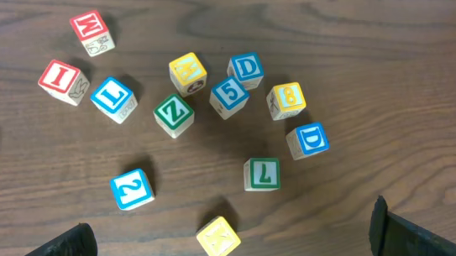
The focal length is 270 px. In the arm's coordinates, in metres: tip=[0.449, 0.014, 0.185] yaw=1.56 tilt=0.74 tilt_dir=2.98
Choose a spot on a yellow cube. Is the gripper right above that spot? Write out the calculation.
Yellow cube: at (217, 237)
Going straight down, the gripper lands at: (203, 234)
Error right in the image ≈ 0.013 m
Error up in the image ≈ -0.003 m
Image right, in the arm's axes = (cos(yaw), sin(yaw)) = (cos(1.56), sin(1.56)) = (0.011, 1.000)
Image up, in the arm's axes = (-sin(yaw), cos(yaw)) = (-1.000, 0.011)
Move = error right × image right + error up × image up = 0.013 × (0.011, 1.000) + (-0.003) × (-1.000, 0.011) = (0.003, 0.013) m
Goal = tip + move = (0.449, 0.014) + (0.003, 0.013) = (0.452, 0.027) m
Length of the move = √(0.003² + 0.013²) = 0.013 m
Lined up (within 0.02 m)? 0.013 < 0.02, so yes
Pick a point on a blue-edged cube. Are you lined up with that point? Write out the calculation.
Blue-edged cube: at (130, 185)
Going straight down, the gripper lands at: (203, 234)
Error right in the image ≈ -0.068 m
Error up in the image ≈ 0.042 m
Image right, in the arm's axes = (cos(yaw), sin(yaw)) = (cos(1.56), sin(1.56)) = (0.011, 1.000)
Image up, in the arm's axes = (-sin(yaw), cos(yaw)) = (-1.000, 0.011)
Move = error right × image right + error up × image up = -0.068 × (0.011, 1.000) + 0.042 × (-1.000, 0.011) = (-0.043, -0.068) m
Goal = tip + move = (0.449, 0.014) + (-0.043, -0.068) = (0.406, -0.054) m
Length of the move = √((-0.043)² + (-0.068)²) = 0.080 m
Lined up (within 0.02 m)? 0.080 ≥ 0.02, so no
